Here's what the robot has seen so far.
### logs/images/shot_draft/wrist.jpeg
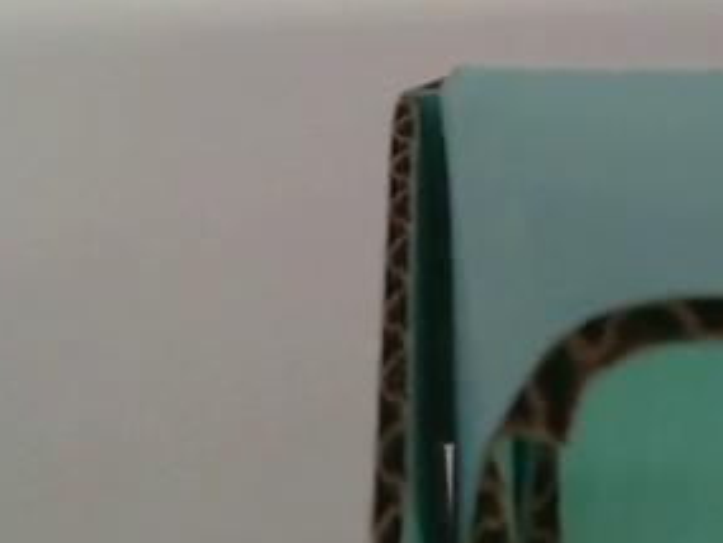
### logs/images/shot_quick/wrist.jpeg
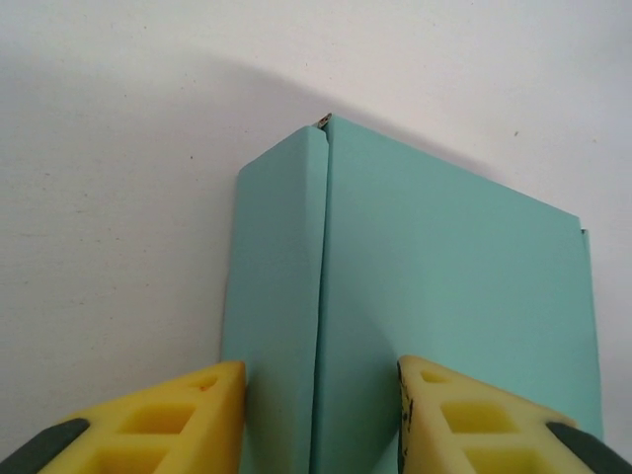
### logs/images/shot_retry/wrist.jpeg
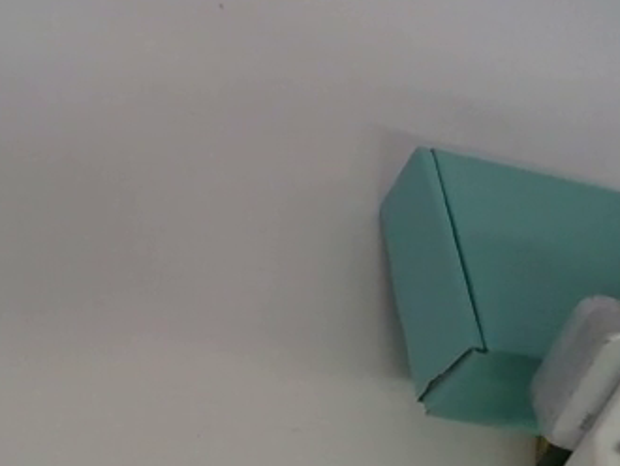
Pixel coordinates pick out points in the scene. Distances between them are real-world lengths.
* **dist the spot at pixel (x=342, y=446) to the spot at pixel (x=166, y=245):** 0.11 meters
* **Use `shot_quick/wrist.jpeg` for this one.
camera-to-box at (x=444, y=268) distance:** 0.11 meters
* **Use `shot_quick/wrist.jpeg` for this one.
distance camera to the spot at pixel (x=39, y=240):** 0.09 meters
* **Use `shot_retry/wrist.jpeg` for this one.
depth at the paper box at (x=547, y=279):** 0.30 meters
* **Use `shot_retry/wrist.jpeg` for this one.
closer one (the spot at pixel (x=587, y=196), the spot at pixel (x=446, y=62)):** the spot at pixel (x=587, y=196)
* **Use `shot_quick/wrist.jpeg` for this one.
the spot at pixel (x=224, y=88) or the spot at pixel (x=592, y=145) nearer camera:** the spot at pixel (x=224, y=88)
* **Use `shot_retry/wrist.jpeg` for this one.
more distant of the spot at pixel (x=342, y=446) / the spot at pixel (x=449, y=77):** the spot at pixel (x=449, y=77)
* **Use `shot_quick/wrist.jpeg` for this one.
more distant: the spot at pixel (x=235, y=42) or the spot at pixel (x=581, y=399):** the spot at pixel (x=581, y=399)
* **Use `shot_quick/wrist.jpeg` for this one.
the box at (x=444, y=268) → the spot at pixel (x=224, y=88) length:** 0.09 meters
